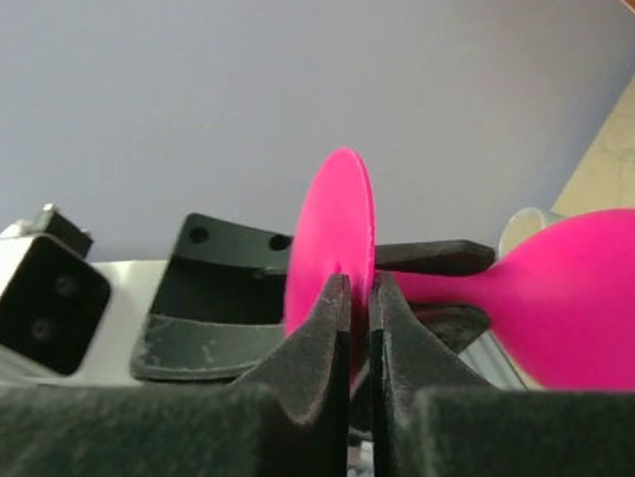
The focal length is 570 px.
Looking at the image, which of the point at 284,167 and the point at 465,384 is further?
the point at 284,167

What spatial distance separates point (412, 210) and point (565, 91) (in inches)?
9.99

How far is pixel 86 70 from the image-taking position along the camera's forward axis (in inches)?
27.11

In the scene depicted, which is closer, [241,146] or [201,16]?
[201,16]

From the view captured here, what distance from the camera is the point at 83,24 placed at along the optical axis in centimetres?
66.5

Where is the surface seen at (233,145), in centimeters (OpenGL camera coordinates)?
(-10.5, 11.8, -73.4)

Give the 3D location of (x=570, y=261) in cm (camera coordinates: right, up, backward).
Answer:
(7.1, -0.7, -15.6)

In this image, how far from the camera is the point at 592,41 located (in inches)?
27.05

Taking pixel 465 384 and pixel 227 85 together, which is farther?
pixel 227 85

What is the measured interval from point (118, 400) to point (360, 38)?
68.8cm

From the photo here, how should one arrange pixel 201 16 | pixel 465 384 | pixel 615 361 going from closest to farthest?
pixel 465 384
pixel 615 361
pixel 201 16

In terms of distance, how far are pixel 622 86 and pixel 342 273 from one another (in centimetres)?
71.9

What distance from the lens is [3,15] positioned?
0.658 meters

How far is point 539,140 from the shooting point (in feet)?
2.428

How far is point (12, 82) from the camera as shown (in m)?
0.691

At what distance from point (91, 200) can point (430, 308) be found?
67.9cm

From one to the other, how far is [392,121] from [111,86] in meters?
0.343

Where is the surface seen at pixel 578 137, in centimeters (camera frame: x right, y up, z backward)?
(35.3, 13.6, -74.1)

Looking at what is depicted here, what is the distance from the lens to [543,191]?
774 millimetres

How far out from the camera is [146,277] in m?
0.236

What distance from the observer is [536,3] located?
665 mm

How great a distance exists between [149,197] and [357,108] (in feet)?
0.963

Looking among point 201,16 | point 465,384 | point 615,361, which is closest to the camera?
point 465,384
